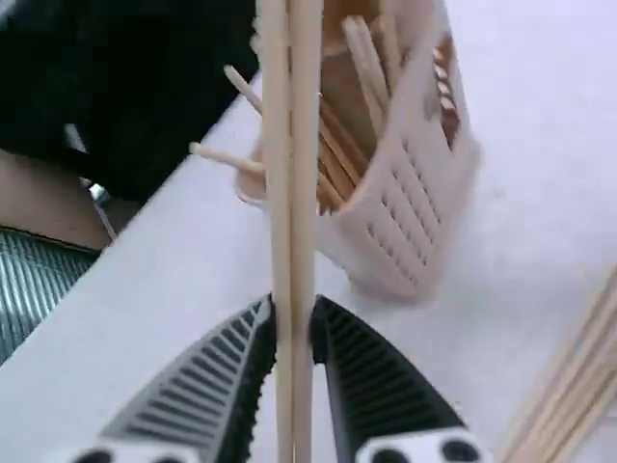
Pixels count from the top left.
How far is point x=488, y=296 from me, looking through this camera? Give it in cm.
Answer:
Roughly 29.1 cm
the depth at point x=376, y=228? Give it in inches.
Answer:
Roughly 9.2 in
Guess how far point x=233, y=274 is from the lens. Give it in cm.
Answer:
Roughly 38.3 cm
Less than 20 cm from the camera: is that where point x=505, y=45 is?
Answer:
No
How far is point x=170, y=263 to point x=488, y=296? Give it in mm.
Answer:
Roughly 278 mm
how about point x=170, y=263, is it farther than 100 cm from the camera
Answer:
No
